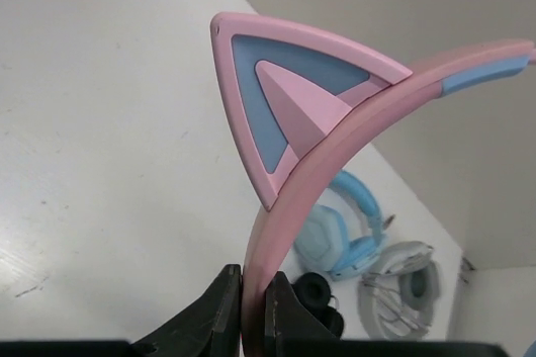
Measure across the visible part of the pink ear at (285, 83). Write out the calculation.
Real span ~ 4.3 cm
Edges: (220, 15), (330, 131)
Span in the image = sqrt((330 - 220)**2 + (131 - 15)**2) = 160 px
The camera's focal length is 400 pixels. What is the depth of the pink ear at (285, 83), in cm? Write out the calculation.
Depth = focal length * real span / span in the image = 400 * 4.3 / 160 = 10.8 cm
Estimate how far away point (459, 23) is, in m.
0.626
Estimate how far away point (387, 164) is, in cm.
93.6
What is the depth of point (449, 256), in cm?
104.4
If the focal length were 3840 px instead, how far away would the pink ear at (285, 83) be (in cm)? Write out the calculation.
Depth = focal length * real span / span in the image = 3840 * 4.3 / 160 = 103.2 cm
